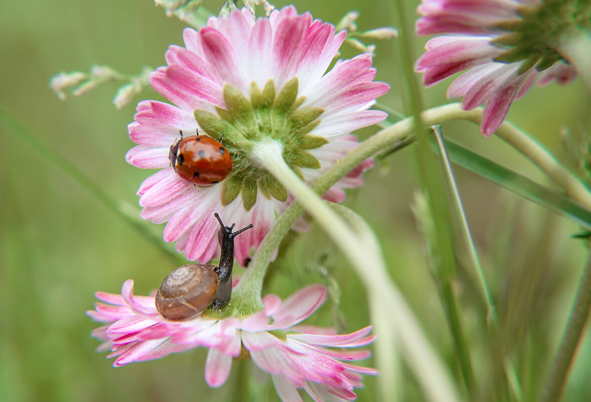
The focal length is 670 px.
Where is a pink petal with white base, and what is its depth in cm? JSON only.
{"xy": [302, 304], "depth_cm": 7.5}
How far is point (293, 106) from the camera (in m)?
0.077
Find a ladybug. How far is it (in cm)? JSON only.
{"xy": [199, 159], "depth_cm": 6.9}
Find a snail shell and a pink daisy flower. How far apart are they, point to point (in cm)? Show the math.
Snail shell: pixel (186, 291), depth ~ 6.9 cm
Pink daisy flower: pixel (245, 113), depth ~ 7.6 cm
Difference in the image plane ~ 2.0 cm
Depth difference = 7.6 - 6.9 = 0.7 cm
Distance = sqrt(difference in the image plane**2 + depth difference**2) = sqrt(2.0**2 + 0.7**2) = 2.1 cm
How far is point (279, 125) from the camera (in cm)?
7.7
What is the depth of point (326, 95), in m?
0.075
